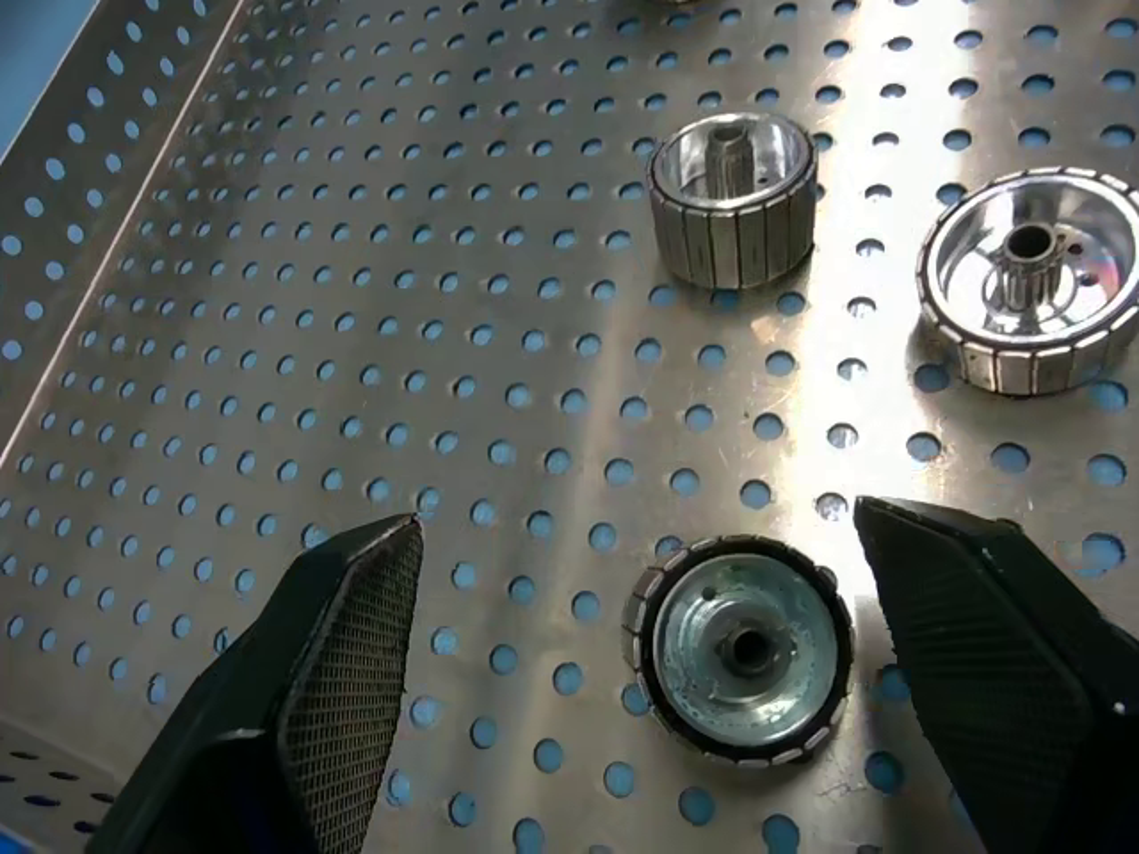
If I'm looking through this camera, how far away is the metal roller at (734,173)? In centimeters, please.
about 15.8cm
How broad is the metal roller at (734,173)? In centimeters, please.
about 3.6cm
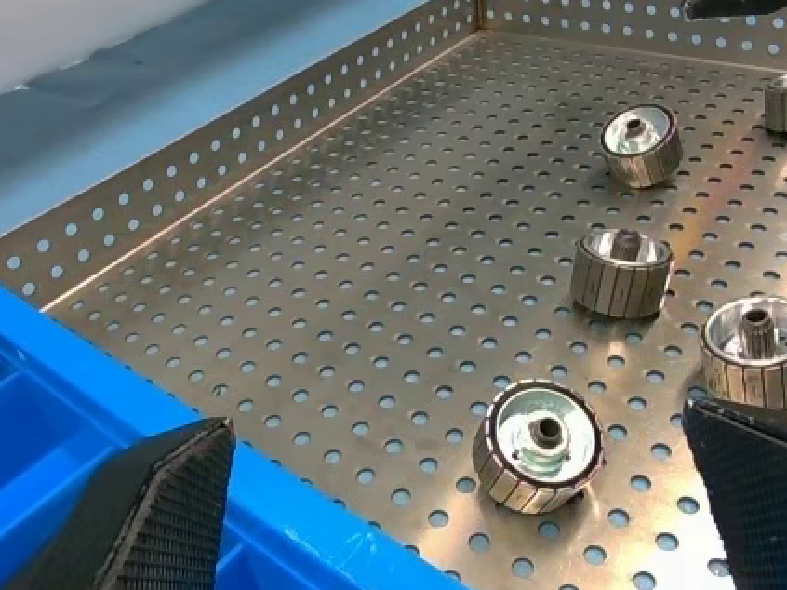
If I'm looking through this camera, how far away is the flanged metal roller at (620,263)? In centimeters, please.
about 28.5cm
How broad is the flanged metal roller at (620,263)? In centimeters, please.
about 3.6cm
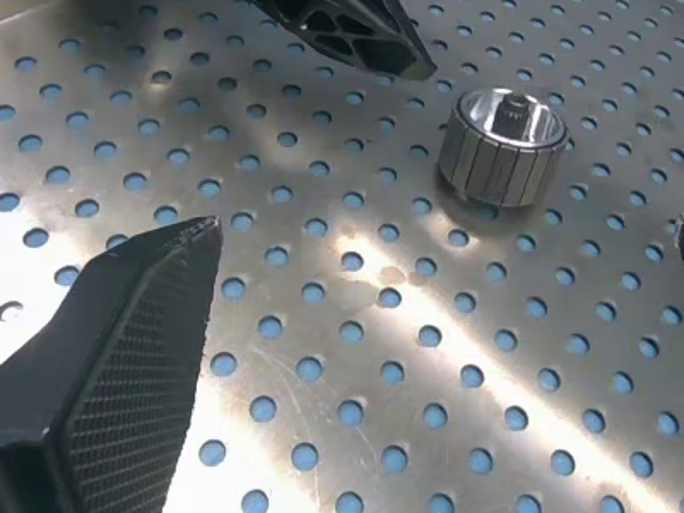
If I'm looking through this camera, how far away is the metal roller at (507,137)? In centimeters, please.
about 21.5cm
